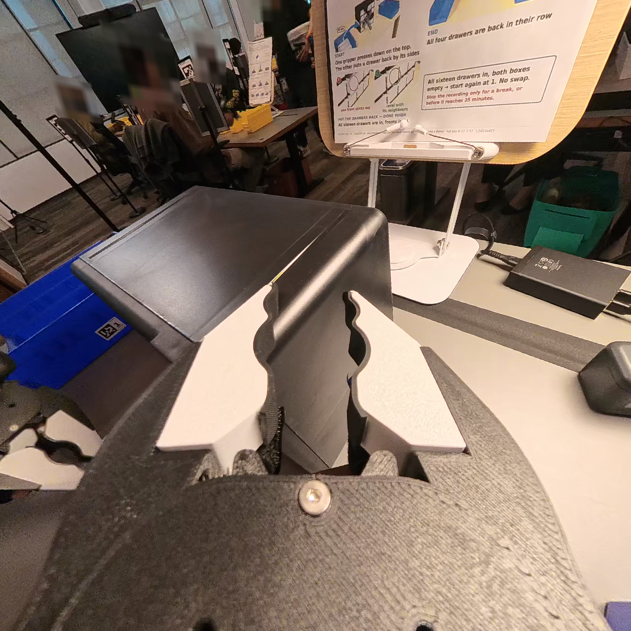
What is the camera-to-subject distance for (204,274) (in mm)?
187

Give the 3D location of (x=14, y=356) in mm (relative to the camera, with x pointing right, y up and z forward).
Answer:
(-446, -60, 392)

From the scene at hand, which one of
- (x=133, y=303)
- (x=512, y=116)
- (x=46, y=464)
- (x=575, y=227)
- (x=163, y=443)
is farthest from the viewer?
(x=575, y=227)

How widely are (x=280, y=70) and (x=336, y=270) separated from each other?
4584mm

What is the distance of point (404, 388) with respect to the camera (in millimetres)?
79

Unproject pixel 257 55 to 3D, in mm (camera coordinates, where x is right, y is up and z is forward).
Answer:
(-520, 2314, 2358)

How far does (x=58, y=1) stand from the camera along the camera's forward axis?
4.590 meters

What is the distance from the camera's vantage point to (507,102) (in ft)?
0.911

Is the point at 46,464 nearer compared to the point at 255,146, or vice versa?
the point at 46,464

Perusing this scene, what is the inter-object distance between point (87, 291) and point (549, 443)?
0.831m

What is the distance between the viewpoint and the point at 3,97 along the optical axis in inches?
179.36

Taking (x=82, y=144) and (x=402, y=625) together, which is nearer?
(x=402, y=625)

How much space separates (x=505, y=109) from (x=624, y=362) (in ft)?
0.890

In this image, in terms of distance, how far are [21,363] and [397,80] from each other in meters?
0.668

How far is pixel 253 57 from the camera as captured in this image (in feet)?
7.838

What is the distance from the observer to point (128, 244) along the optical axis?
25.1cm

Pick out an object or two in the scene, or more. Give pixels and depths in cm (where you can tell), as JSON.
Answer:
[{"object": "white stand", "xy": [427, 266], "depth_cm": 43.1}, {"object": "black cabinet", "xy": [204, 259], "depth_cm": 20.0}, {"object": "desk", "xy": [512, 392], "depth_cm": 28.5}, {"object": "black power brick", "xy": [567, 280], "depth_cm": 32.6}, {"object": "blue bin", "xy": [44, 317]}]

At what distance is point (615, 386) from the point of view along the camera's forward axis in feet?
0.757
